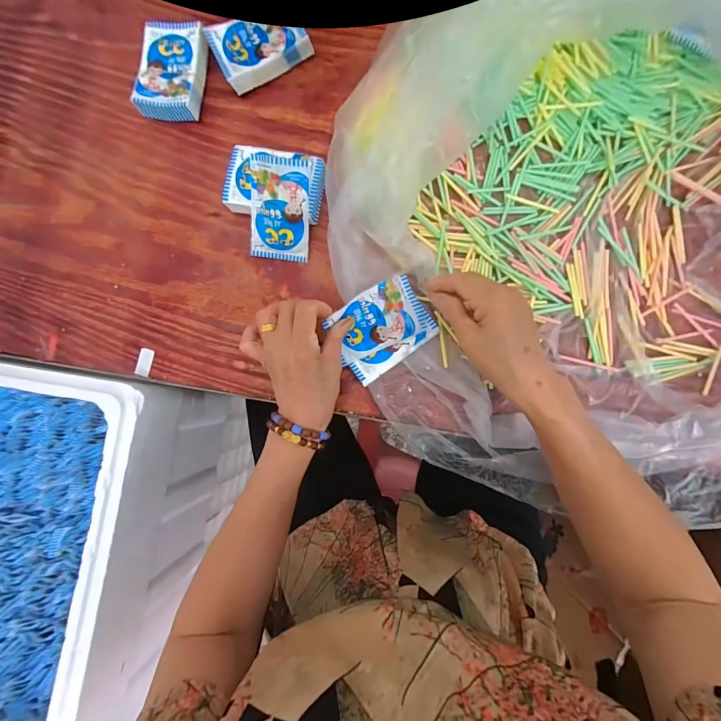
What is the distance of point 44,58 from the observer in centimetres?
44.2

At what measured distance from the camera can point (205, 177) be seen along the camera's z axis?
420 mm

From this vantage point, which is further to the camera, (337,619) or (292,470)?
(292,470)

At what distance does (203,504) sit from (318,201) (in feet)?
1.609

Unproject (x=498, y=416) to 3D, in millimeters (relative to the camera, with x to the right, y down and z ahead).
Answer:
(150, 61, 371)

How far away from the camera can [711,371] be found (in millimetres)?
353

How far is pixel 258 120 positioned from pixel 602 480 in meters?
0.528

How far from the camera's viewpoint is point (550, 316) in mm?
374

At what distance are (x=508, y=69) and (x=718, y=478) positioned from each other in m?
0.429

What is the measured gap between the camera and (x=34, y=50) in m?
0.445

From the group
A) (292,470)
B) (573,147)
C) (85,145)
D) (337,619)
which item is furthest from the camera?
(85,145)

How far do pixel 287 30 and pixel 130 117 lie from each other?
0.722ft

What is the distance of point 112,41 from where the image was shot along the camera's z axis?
451mm

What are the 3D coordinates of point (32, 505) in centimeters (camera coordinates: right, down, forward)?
(-49.7, 21.9, 52.1)

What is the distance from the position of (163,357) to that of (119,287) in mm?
103

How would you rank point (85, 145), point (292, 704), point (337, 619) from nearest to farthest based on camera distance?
point (292, 704) < point (337, 619) < point (85, 145)

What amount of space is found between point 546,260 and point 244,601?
0.452 metres

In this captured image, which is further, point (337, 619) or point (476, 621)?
point (476, 621)

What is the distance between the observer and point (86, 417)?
512mm

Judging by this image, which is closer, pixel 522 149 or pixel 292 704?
pixel 292 704

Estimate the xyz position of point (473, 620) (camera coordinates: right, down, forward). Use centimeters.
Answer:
(11.0, 25.3, 33.4)

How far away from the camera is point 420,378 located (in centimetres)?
38.1

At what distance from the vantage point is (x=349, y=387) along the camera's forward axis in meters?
0.394
